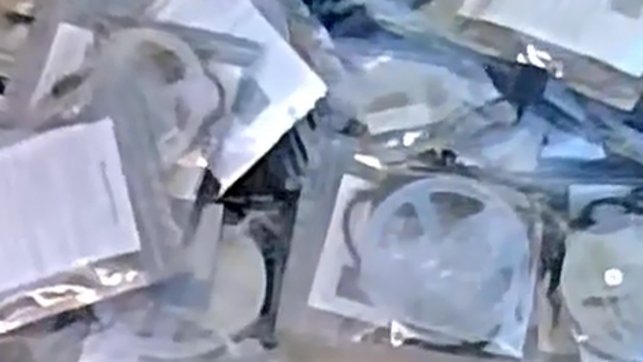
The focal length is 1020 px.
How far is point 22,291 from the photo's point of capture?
59.9 centimetres

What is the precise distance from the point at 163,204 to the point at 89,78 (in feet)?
0.344

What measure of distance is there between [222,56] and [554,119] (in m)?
0.209

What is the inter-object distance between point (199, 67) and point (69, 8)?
11.1 centimetres

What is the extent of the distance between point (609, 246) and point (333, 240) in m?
0.167

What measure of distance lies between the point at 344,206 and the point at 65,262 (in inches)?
6.31

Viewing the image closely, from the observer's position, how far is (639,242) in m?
0.622

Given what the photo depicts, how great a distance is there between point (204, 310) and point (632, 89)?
28.7cm

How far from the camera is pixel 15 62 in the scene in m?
0.699

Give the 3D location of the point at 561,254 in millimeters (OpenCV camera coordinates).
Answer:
(146, 44, 611)

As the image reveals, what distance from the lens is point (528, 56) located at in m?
0.626

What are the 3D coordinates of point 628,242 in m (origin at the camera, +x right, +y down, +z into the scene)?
(0.191, 0.037, 0.617)

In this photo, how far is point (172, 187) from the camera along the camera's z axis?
609mm

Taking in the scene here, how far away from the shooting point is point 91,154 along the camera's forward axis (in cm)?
61.9

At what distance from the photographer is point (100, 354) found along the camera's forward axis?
0.599m

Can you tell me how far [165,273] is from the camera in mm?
598

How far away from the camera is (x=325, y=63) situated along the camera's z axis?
0.626 m

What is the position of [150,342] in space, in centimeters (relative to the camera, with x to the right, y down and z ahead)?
(-9.7, 9.3, 60.1)
